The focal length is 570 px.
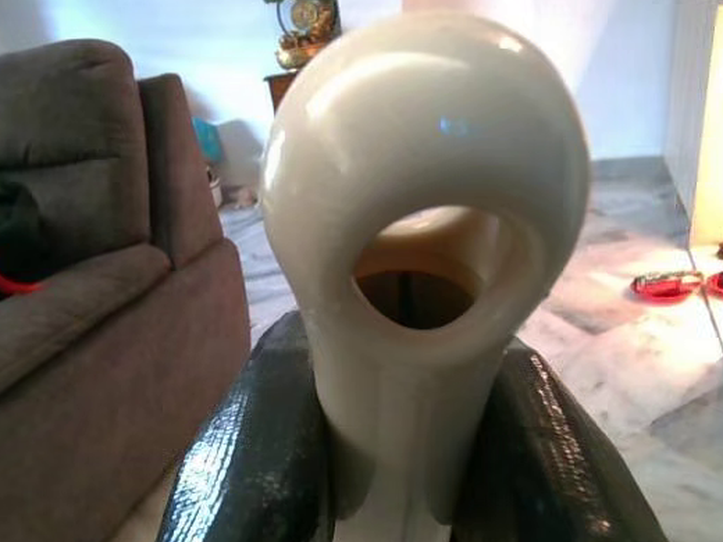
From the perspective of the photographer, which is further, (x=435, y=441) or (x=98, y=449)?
(x=98, y=449)

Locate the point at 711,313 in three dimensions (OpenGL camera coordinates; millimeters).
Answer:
(907, -111, -1491)

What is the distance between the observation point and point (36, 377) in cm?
83.9

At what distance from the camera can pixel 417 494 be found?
71mm

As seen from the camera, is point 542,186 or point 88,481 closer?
point 542,186

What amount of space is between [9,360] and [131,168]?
405 mm

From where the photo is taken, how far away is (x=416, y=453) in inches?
2.59

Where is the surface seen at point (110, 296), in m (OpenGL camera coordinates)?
(-0.425, -0.043, -0.946)

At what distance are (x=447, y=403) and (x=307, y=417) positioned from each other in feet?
0.054

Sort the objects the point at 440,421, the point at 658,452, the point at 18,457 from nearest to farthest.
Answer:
the point at 440,421, the point at 18,457, the point at 658,452

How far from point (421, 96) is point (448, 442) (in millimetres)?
43

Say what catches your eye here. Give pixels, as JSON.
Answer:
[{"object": "hand brush", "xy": [417, 280]}]

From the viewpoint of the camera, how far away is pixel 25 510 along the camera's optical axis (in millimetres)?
826

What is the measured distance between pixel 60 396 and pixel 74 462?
11.3cm

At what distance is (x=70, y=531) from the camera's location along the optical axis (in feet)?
2.915

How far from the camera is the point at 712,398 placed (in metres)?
1.206

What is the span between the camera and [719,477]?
1011 mm

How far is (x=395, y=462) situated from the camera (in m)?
0.067
